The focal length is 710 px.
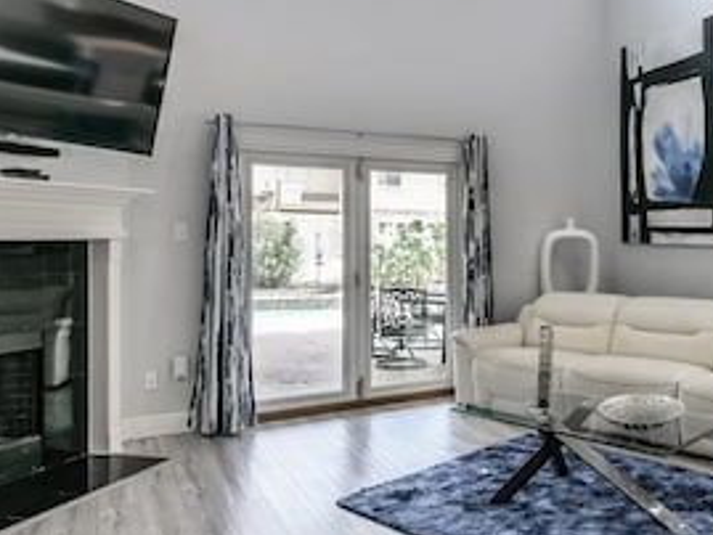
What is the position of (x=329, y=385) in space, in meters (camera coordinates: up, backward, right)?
(-0.88, -5.70, -0.14)

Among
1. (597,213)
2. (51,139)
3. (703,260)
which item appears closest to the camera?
(51,139)

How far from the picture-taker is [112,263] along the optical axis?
16.0 feet

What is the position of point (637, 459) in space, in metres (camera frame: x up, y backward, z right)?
(-1.12, -3.94, 1.63)

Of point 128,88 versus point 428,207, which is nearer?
point 128,88

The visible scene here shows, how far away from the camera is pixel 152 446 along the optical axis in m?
5.03

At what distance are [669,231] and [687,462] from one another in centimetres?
226

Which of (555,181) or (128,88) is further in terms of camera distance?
(555,181)

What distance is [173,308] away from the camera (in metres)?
5.29

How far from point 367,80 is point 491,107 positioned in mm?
1109

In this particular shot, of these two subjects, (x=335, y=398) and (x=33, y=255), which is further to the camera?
(x=335, y=398)

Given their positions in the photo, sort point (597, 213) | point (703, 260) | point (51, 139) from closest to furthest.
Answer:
point (51, 139), point (703, 260), point (597, 213)

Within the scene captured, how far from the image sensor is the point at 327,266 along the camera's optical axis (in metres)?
5.65

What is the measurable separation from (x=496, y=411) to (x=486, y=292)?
2243 mm

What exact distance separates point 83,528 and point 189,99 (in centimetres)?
276

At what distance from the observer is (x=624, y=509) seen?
10.5ft

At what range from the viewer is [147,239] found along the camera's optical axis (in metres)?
5.22

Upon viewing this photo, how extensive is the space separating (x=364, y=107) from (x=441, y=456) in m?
2.73

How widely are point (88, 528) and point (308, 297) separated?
2.28 metres

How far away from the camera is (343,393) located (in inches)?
225

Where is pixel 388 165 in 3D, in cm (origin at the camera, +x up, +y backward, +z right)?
(82, -574, 29)

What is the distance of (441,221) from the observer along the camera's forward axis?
5.95 meters

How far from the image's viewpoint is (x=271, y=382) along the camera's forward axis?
18.3ft
